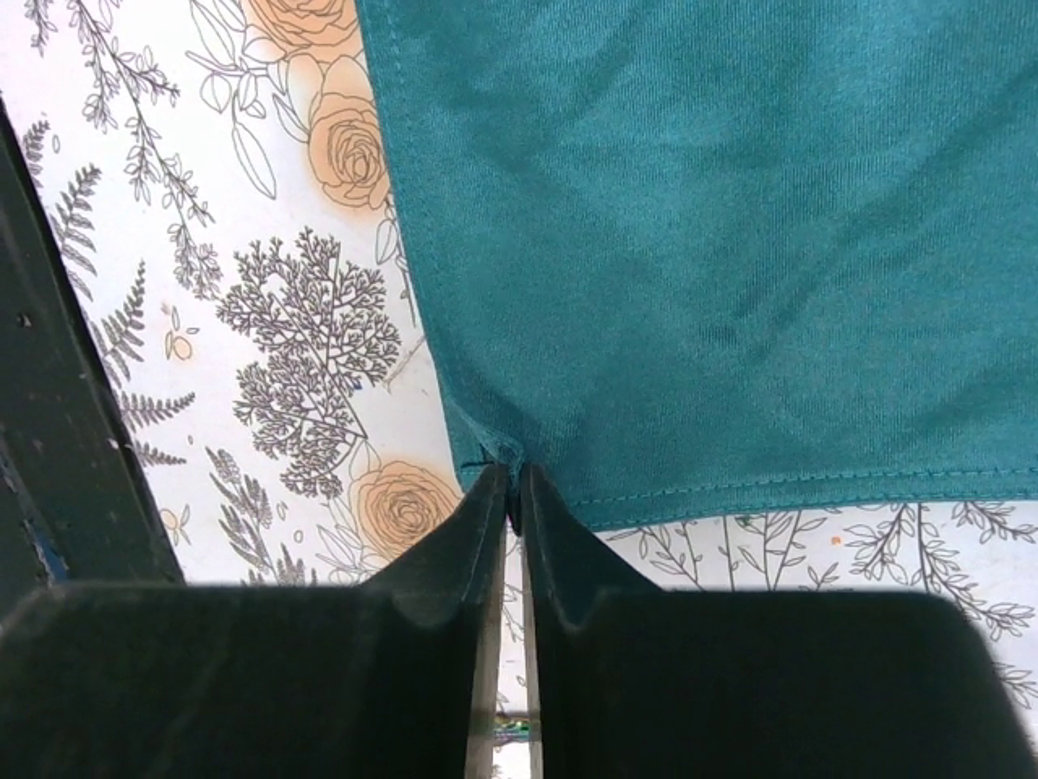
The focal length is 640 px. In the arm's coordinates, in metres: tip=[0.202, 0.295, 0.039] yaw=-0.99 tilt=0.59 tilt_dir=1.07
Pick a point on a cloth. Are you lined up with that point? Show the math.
Cloth: pixel (722, 239)
Going straight down, the gripper lands at: (534, 448)
Gap right in the picture ~ 0.041 m
Gap up in the picture ~ 0.055 m
Picture right, in the arm's axes = (cos(yaw), sin(yaw)) = (cos(-0.99), sin(-0.99)) = (0.549, -0.836)
Picture up, in the arm's axes = (-sin(yaw), cos(yaw)) = (0.836, 0.549)
Move = gap right * picture right + gap up * picture up = 0.041 * (0.549, -0.836) + 0.055 * (0.836, 0.549) = (0.068, -0.004) m
New position = tip + move = (0.202, 0.295) + (0.068, -0.004) = (0.270, 0.291) m
Length of the move = sqrt(0.068**2 + (-0.004)**2) = 0.068 m
Lined up (within 0.02 m)? 0.068 >= 0.02, so no
